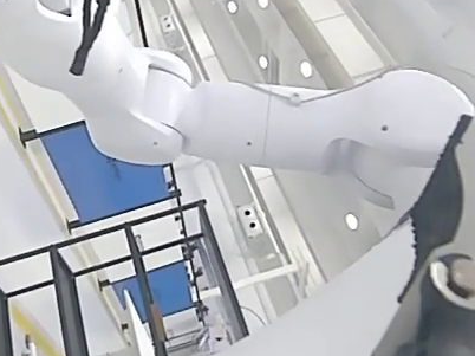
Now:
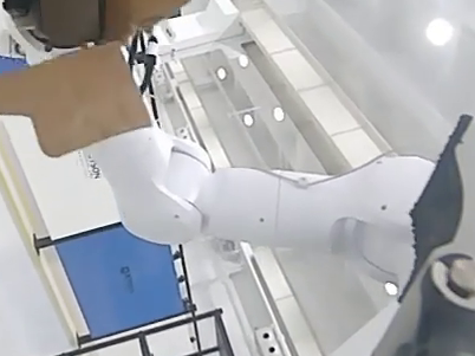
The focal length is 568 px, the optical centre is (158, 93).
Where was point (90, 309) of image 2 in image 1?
[78, 195]
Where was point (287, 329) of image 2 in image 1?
[267, 205]
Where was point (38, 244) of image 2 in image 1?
[24, 137]
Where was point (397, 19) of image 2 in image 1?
out of view
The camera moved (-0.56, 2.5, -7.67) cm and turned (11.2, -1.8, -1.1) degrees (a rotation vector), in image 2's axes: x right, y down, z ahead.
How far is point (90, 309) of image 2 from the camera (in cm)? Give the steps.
In image 1: (78, 195)
Lens distortion: small
With the camera's turn undone = (78, 195) rotated by (-11.2, 1.8, 1.1) degrees = (89, 313)
Parallax in y = 313 − 309 = 4 px, too small to triangulate
Estimated depth ≈ 409.4 cm
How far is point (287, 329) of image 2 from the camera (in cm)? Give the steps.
In image 1: (267, 205)
Lens distortion: small
With the camera's turn undone = (267, 205) rotated by (-11.2, 1.8, 1.1) degrees = (290, 330)
Parallax in x = 290 − 287 = 3 px, too small to triangulate
Estimated depth ≈ 541.0 cm
